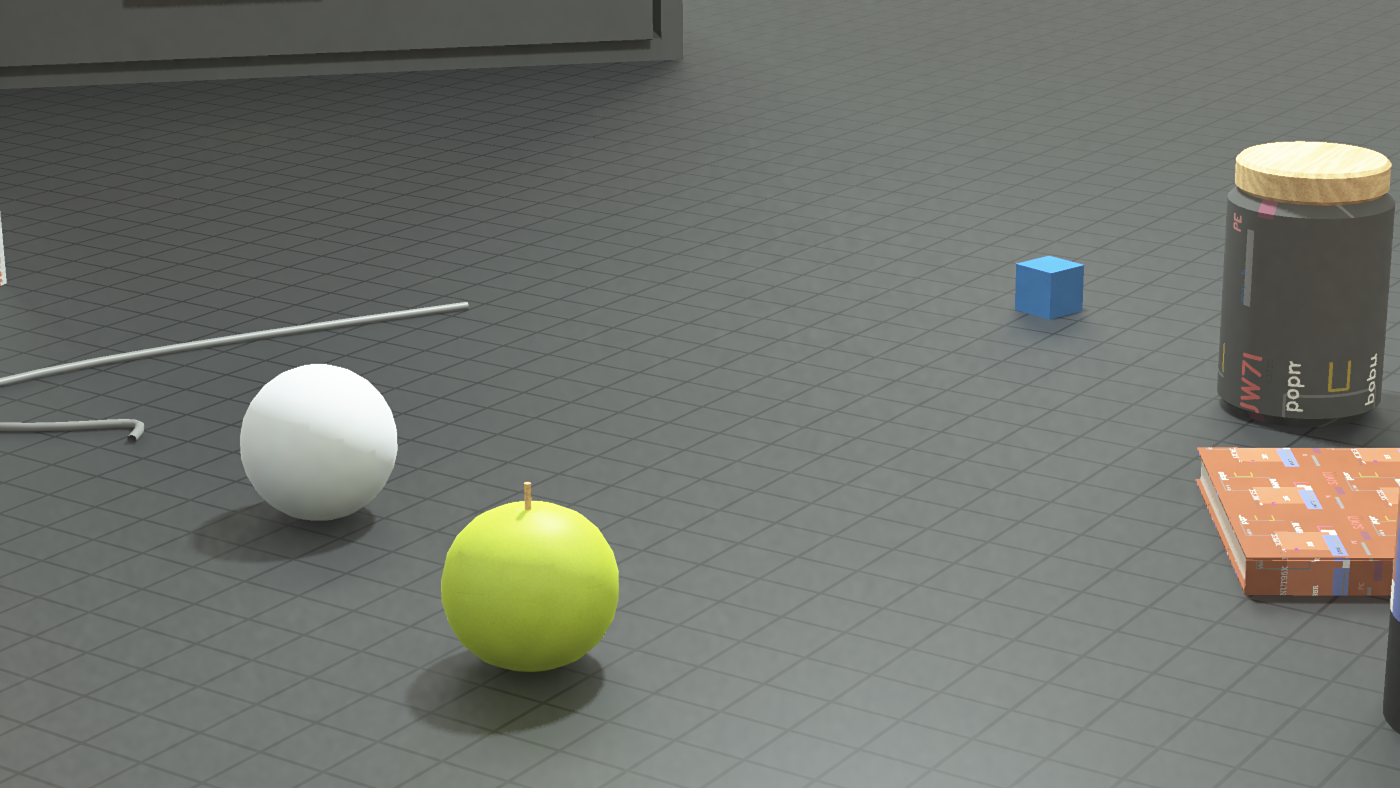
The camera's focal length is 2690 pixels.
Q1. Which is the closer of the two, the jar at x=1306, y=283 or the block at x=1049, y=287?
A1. The jar

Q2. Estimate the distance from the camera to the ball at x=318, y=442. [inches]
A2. 43.9in

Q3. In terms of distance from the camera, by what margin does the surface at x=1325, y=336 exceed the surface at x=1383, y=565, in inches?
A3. 7.2in

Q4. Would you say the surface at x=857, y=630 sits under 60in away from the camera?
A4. Yes

